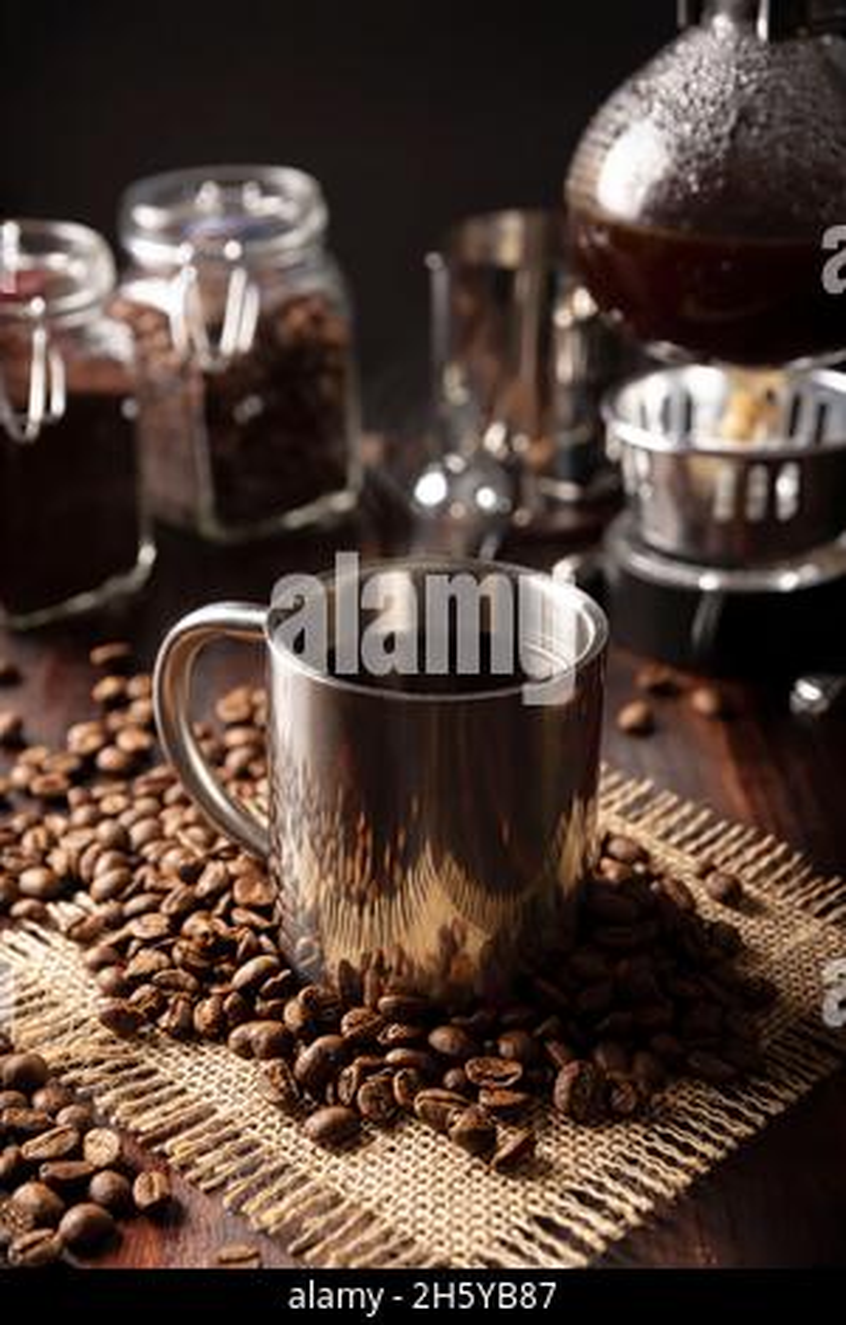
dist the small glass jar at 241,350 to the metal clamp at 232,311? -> about 13 mm
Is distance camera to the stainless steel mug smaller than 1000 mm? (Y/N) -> Y
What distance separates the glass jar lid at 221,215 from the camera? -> about 1023 mm
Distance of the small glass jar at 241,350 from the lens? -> about 994 mm
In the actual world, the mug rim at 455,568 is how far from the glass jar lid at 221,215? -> about 254 mm
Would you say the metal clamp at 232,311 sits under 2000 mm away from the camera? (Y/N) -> Y
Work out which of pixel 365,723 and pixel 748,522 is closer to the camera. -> pixel 365,723
